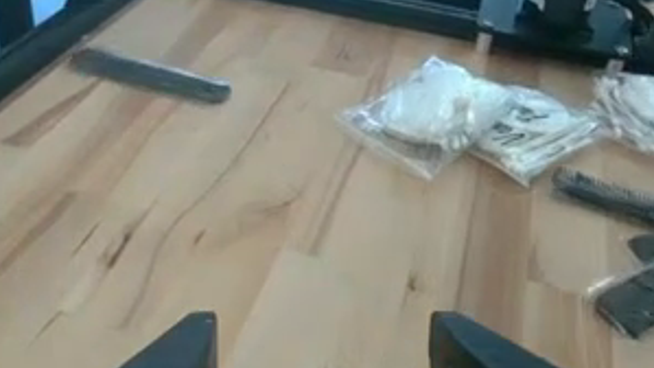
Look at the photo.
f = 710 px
How much distance separates the camera from the spot at (261, 193) (metres)? Number only.
0.429
How far is the spot at (125, 27) from where the picture was taken (metres)? Number only.
0.588
I want to know how far the spot at (193, 150) is from the camera. In metres, please. Number only.
0.458
What's the range from the camera to the spot at (180, 193) (metres)? Number only.
0.420
